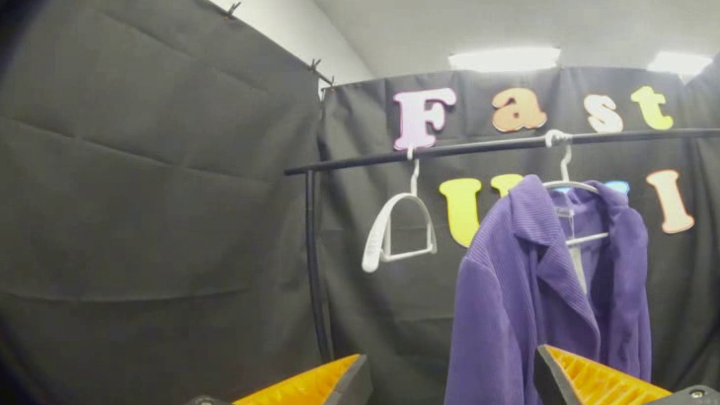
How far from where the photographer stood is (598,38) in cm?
188.1

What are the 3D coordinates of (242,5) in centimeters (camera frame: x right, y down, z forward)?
(-65.8, -105.0, 118.7)

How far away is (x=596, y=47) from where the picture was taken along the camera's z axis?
6.645 ft

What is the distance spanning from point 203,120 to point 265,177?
0.325m

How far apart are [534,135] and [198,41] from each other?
1332 millimetres

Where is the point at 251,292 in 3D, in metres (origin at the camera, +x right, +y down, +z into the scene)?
(-0.365, 0.323, 0.946)

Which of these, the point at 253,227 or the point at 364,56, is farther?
the point at 364,56

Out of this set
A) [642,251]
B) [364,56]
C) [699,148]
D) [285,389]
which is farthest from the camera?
[364,56]

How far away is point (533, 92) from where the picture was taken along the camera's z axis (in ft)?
3.645

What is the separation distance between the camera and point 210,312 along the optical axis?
806mm

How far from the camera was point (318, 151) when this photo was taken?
1.384m

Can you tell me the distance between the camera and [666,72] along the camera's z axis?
0.817m

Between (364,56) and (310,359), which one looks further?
(364,56)

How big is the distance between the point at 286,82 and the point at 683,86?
1.847 meters

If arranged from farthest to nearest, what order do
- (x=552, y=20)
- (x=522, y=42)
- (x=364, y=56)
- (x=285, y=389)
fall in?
(x=364, y=56), (x=522, y=42), (x=552, y=20), (x=285, y=389)

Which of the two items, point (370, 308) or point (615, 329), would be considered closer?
point (615, 329)

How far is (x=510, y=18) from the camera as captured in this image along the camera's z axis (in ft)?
6.663

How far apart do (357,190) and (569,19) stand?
8.097 ft

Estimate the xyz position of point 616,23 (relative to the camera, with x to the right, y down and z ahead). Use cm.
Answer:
(204.7, -179.0, 158.8)

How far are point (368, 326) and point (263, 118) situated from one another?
0.948 m

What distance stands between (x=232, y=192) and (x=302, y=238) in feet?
1.162

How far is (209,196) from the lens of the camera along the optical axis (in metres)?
0.891

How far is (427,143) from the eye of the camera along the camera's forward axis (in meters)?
1.233
